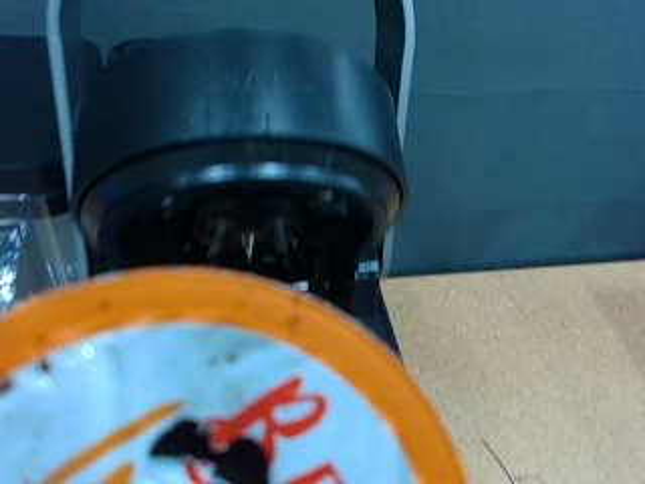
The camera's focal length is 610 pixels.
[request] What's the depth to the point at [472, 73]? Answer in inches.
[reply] 22.4
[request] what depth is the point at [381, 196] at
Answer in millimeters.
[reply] 186
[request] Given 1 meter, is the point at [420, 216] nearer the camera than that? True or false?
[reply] true
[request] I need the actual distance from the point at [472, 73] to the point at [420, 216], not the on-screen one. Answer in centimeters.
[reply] 15.4
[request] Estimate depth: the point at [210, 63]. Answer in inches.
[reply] 6.4
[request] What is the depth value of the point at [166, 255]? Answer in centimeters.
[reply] 20.8
